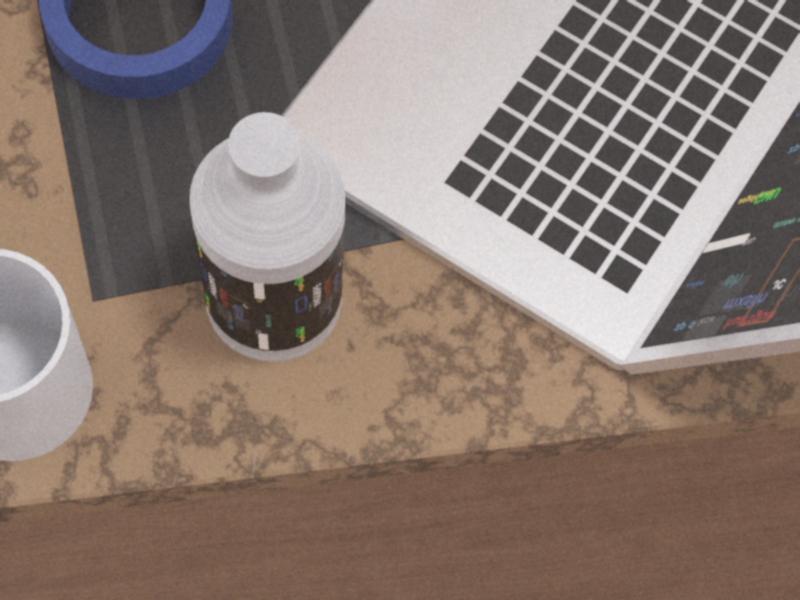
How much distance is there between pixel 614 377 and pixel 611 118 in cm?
14.1

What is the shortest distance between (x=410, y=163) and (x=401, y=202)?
0.023 metres

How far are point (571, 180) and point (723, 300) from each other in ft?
0.400

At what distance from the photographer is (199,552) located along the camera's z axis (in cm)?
158.8

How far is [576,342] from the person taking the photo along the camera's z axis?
2.874 ft

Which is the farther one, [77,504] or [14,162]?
[14,162]

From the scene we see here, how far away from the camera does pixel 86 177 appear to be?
905 mm

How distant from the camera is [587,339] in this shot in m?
0.870

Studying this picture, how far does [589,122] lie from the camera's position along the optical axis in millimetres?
915

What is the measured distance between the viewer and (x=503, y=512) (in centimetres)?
161.5

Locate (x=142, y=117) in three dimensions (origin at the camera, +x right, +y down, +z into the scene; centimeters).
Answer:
(-13.7, -9.7, 91.9)

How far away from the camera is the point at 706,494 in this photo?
1630 millimetres

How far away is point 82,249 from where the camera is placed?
2.922ft

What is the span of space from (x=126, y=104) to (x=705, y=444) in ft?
2.891

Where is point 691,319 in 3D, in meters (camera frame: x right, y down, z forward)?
(0.140, 0.009, 0.834)

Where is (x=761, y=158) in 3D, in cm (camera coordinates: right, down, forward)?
(18.9, -7.4, 90.5)

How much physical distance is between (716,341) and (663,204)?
12.4 cm

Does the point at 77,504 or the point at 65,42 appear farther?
the point at 65,42

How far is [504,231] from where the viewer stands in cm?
89.0

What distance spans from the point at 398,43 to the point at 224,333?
19.0 cm
